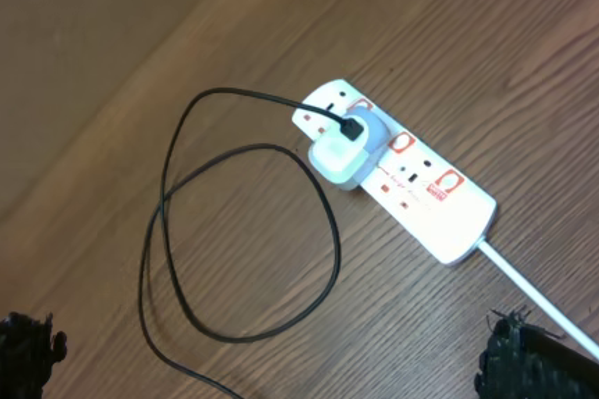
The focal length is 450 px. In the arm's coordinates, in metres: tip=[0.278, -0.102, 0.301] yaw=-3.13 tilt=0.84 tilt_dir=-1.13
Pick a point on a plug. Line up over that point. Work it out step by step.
Plug: pixel (348, 149)
Where the gripper would land: (435, 328)
Gap right in the picture ≈ -0.050 m
Gap up in the picture ≈ 0.144 m
Picture right, in the arm's axes = (cos(yaw), sin(yaw)) = (cos(-3.13), sin(-3.13)) = (-1.000, -0.012)
Picture up, in the arm's axes = (-sin(yaw), cos(yaw)) = (0.012, -1.000)
Move = gap right × picture right + gap up × picture up = -0.050 × (-1.000, -0.012) + 0.144 × (0.012, -1.000) = (0.052, -0.143) m
Target = tip + move = (0.278, -0.102) + (0.052, -0.143) = (0.330, -0.245) m
Distance to move = √(0.052² + (-0.143)²) = 0.152 m
Lined up already (within 0.02 m)? 0.152 ≥ 0.02, so no
